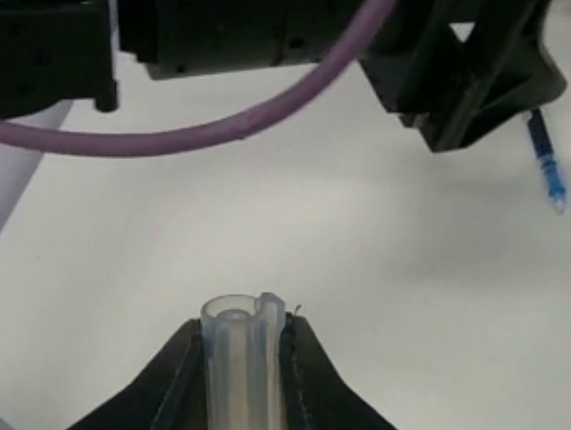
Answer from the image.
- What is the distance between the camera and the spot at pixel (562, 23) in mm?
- 460 mm.
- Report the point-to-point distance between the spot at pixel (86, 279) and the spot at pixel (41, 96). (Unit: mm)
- 403 mm.
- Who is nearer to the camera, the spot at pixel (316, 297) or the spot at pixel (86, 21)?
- The spot at pixel (86, 21).
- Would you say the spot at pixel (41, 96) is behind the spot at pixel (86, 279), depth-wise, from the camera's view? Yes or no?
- No.
